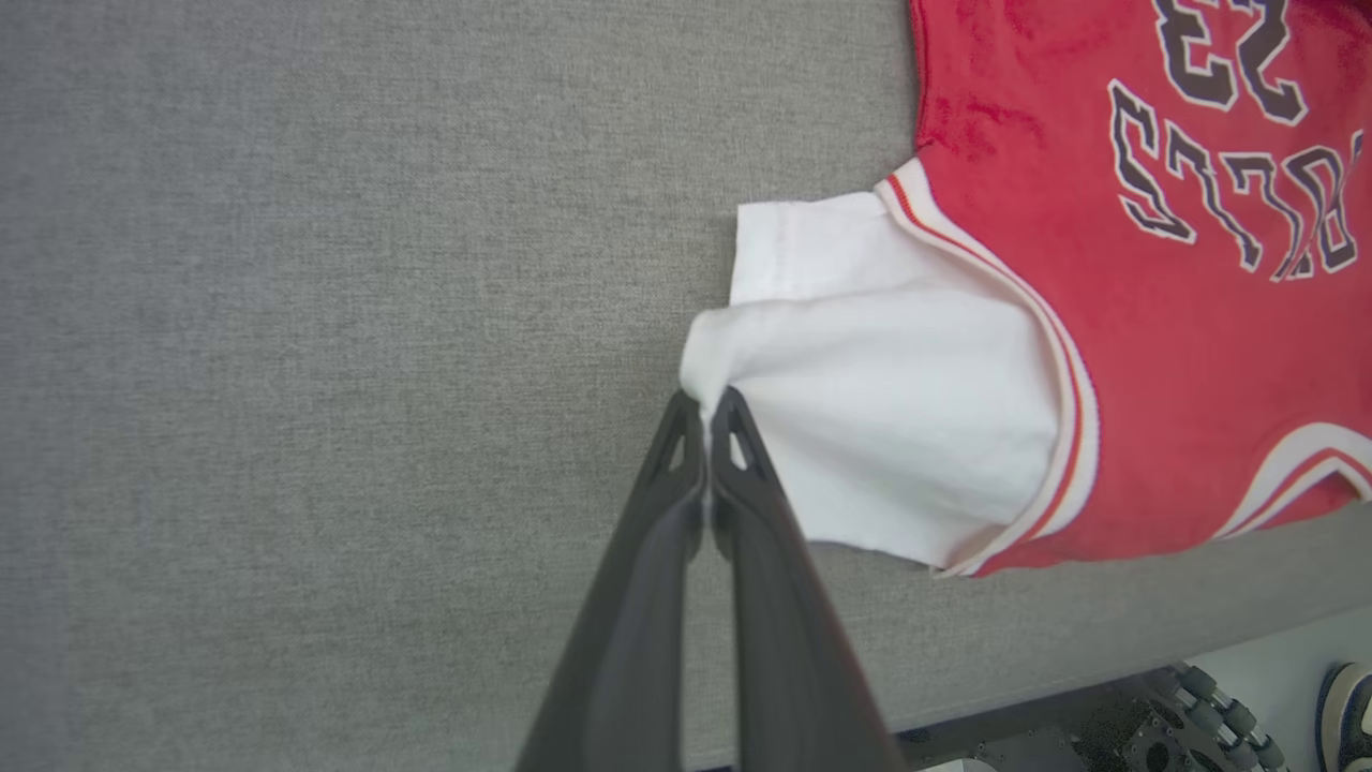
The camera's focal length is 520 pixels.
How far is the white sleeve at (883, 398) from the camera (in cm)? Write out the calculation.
Real size ≈ 10.7 cm
Endpoints: (732, 283), (1024, 506)
Size in pixels = sqrt((1024 - 732)^2 + (506 - 283)^2) = 367 px
Distance = focal length * real size / size in pixels = 520 * 10.7 / 367 = 15.2 cm
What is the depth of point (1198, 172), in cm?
20.1
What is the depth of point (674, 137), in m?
0.162
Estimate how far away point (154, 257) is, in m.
0.134
